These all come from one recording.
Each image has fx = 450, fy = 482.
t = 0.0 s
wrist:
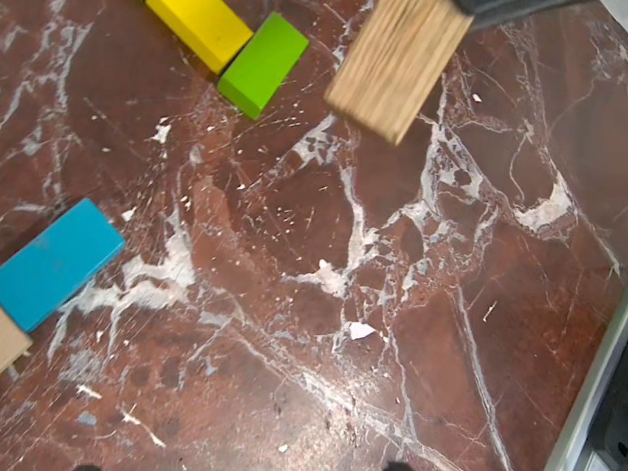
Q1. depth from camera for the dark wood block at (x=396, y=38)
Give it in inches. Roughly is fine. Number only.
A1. 6

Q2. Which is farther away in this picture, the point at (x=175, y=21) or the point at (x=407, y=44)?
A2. point at (x=175, y=21)

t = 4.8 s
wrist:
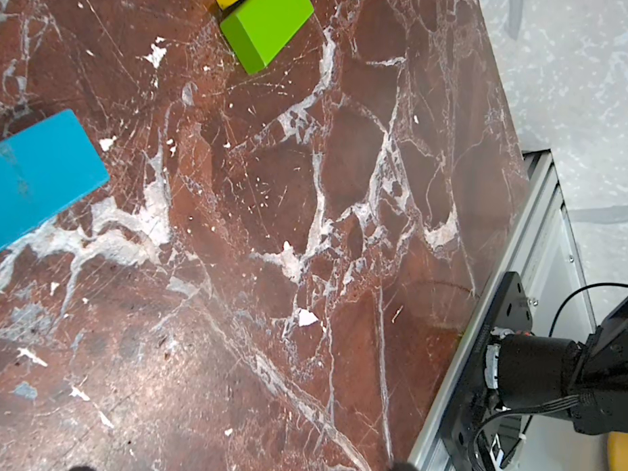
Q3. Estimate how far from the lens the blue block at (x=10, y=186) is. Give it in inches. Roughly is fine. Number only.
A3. 6

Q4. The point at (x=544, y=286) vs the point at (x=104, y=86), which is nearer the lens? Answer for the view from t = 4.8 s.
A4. point at (x=104, y=86)

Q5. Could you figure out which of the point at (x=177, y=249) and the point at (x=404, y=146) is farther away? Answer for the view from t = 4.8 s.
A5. point at (x=404, y=146)

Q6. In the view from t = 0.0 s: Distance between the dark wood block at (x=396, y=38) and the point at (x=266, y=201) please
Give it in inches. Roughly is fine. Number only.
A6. 5

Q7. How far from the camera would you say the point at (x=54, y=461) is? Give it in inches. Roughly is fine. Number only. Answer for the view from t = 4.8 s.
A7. 6

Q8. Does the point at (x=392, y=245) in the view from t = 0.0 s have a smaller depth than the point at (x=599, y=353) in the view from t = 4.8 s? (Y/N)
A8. Y

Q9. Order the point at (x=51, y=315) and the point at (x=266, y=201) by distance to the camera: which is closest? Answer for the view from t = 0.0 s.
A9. point at (x=51, y=315)

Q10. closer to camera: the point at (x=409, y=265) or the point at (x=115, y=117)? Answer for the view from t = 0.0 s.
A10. point at (x=115, y=117)

